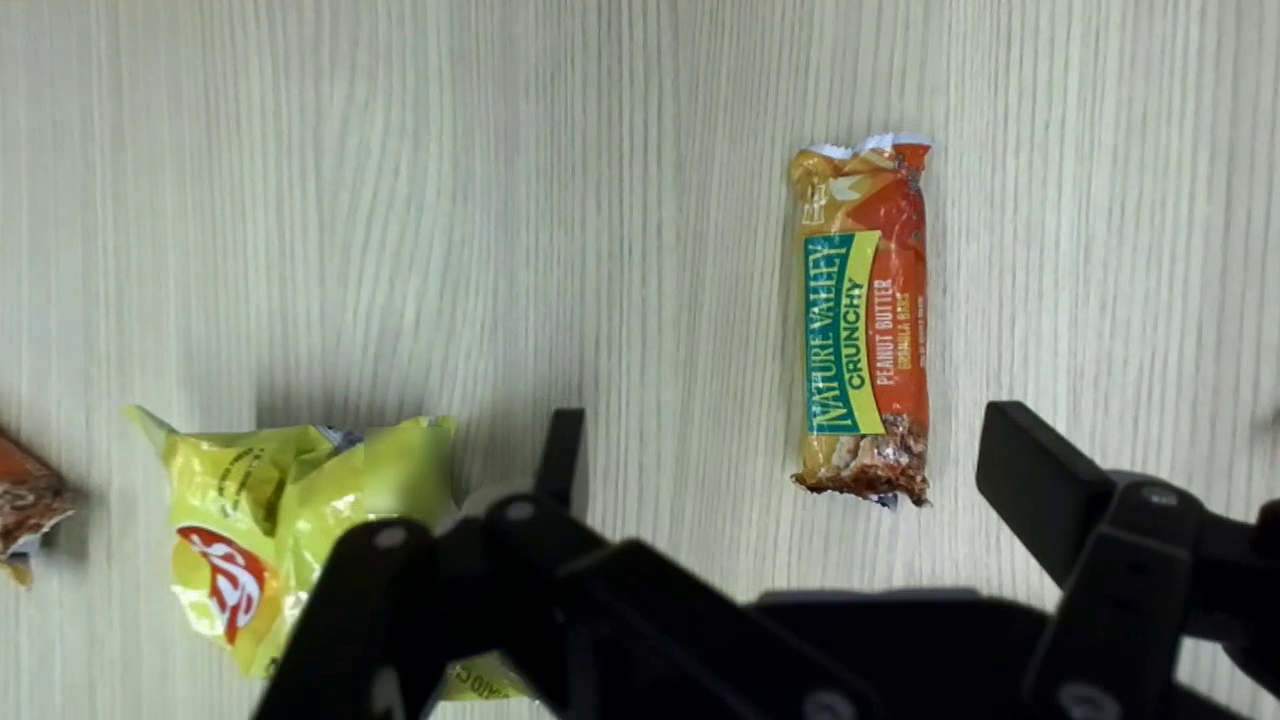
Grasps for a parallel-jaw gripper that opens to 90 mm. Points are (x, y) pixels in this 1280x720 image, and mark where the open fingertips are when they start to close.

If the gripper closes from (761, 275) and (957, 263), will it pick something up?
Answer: Yes

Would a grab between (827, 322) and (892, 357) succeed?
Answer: No

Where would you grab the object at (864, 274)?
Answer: [[770, 322], [952, 319]]

